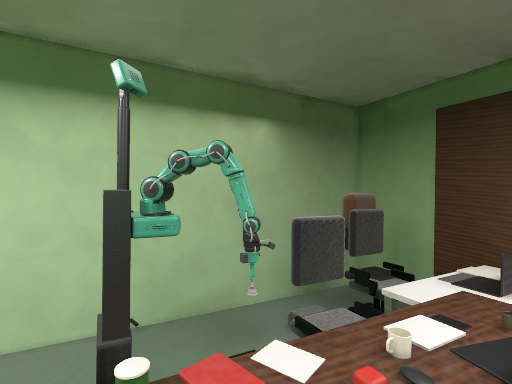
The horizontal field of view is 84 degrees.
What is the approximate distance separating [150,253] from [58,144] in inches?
53.50

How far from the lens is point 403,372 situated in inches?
40.34

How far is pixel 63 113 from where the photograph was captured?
2.654 metres

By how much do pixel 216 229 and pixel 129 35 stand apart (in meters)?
2.116

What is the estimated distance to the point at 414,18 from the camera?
7.202 feet

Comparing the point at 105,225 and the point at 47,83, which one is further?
the point at 47,83

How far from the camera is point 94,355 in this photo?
2.464m

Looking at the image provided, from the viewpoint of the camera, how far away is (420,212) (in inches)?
141.84

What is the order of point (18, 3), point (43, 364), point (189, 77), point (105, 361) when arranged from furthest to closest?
point (189, 77), point (43, 364), point (18, 3), point (105, 361)

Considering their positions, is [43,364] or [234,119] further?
[234,119]

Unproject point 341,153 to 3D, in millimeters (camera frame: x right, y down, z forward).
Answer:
(1296, -584, 4324)

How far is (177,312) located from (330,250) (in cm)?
201.4

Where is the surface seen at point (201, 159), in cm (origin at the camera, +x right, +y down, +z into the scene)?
(-21.7, -12.9, 113.4)

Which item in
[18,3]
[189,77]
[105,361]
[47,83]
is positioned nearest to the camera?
[105,361]

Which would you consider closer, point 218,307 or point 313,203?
point 218,307

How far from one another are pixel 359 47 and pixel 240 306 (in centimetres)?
312.4

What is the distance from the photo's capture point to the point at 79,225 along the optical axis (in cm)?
272.3

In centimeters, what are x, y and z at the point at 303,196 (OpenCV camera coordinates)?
(66.4, 6.3, 399.0)

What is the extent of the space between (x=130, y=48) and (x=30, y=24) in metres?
0.755

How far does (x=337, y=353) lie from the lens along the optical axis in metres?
1.182

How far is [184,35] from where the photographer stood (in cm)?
247.6

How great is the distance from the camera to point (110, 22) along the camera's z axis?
2.295 metres

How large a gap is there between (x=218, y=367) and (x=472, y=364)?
38.91 inches
